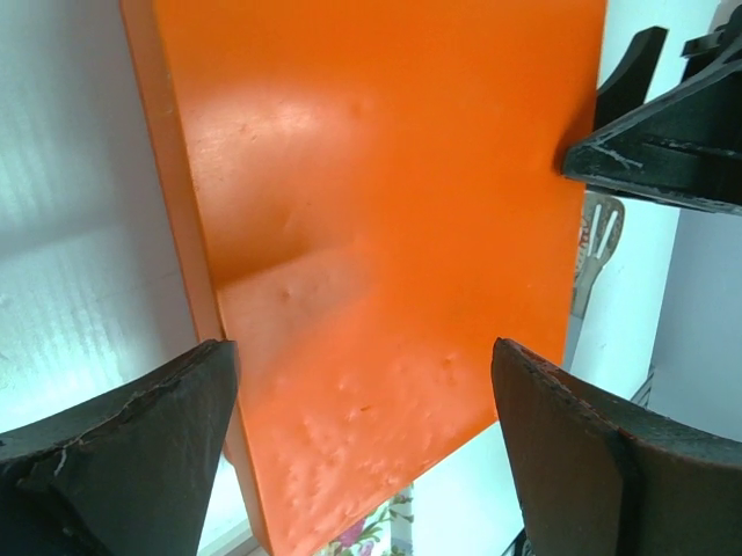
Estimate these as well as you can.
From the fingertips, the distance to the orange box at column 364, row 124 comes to 2.9 in.
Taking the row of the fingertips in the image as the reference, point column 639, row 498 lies below it.
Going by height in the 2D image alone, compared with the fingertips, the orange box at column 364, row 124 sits higher.
